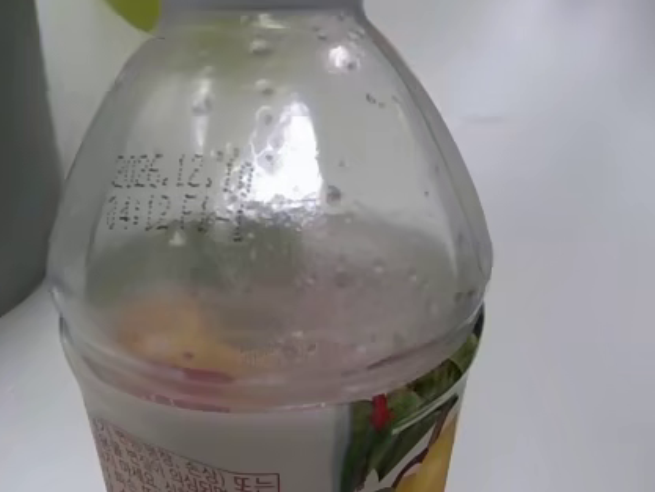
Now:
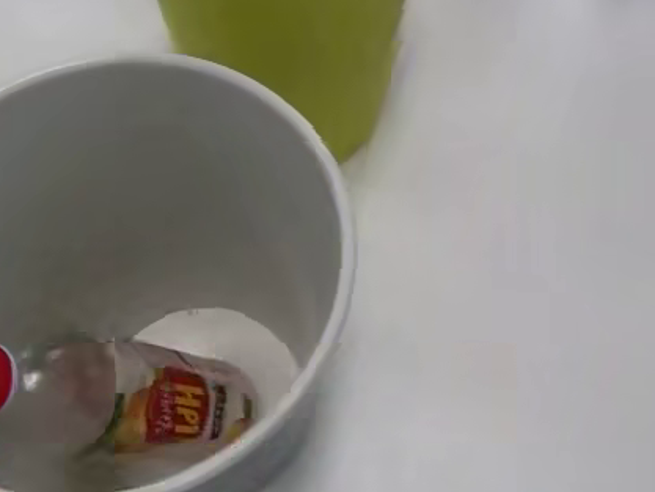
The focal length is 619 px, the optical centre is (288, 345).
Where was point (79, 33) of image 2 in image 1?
out of view
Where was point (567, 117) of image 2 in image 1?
[465, 96]
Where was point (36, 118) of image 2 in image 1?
out of view
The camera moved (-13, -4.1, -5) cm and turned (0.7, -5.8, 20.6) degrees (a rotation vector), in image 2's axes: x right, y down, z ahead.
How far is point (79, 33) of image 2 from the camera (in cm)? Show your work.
Same point in image 1: out of view, so can't triangulate
Depth ≈ 59.0 cm
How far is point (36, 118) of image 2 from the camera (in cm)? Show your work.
Same point in image 1: out of view, so can't triangulate
Depth ≈ 29.3 cm
